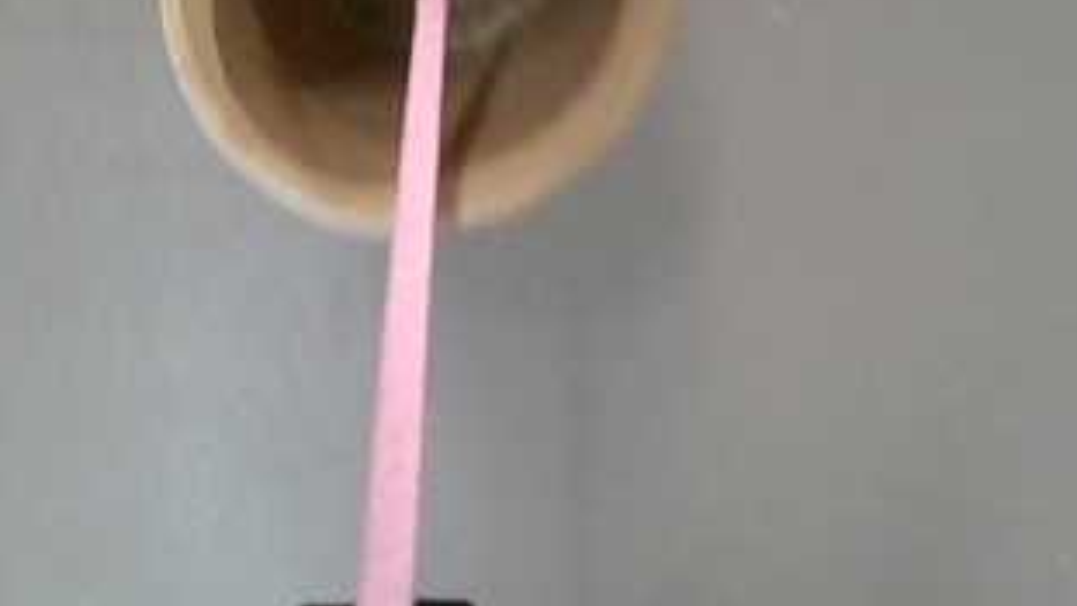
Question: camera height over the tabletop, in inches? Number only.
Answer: 13.0

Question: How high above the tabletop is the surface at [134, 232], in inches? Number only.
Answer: 0.0

